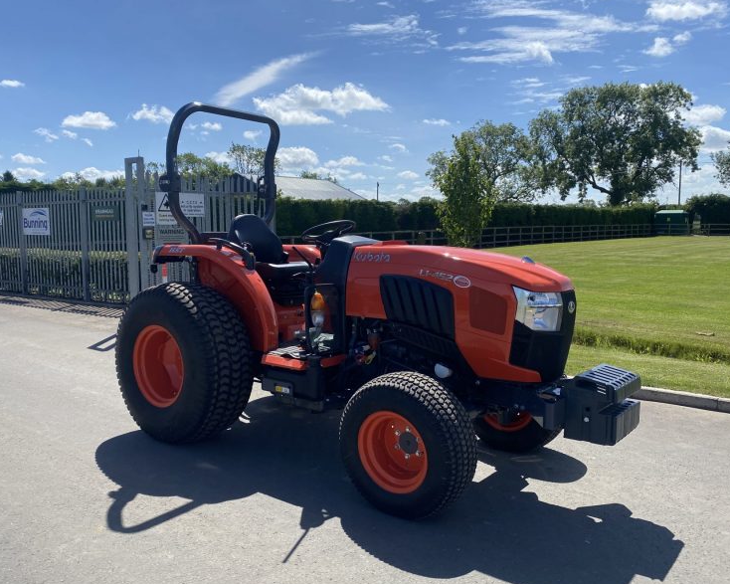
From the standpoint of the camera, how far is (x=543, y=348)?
157 inches

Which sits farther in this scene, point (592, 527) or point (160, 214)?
point (160, 214)

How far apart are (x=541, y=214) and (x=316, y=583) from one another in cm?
3998

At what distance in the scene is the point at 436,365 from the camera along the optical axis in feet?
13.8

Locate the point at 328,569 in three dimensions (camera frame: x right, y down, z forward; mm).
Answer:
(-177, 1349, 3320)

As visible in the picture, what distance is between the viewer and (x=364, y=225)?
28933 millimetres

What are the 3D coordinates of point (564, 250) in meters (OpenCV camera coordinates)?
(9.62, -2.01, 33.06)

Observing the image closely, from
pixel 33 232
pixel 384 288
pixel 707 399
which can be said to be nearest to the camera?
pixel 384 288

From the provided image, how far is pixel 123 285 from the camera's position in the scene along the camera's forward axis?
12849 mm

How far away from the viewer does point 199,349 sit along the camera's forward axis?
4703mm

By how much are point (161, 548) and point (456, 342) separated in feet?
6.52

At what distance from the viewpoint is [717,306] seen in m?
12.3

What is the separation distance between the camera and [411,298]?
4248 mm

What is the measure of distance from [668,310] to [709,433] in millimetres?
6726

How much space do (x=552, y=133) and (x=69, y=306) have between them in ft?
200

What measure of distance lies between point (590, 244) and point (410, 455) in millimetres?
37788

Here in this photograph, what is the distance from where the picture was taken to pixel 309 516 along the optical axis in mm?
3902

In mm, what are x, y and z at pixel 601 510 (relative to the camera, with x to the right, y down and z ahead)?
(1405, 1302, 4074)

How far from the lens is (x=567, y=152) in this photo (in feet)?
215

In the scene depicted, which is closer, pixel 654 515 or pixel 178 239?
pixel 654 515

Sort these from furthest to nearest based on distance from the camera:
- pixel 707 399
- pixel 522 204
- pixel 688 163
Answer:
pixel 688 163 → pixel 522 204 → pixel 707 399

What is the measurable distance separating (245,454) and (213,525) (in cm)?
114
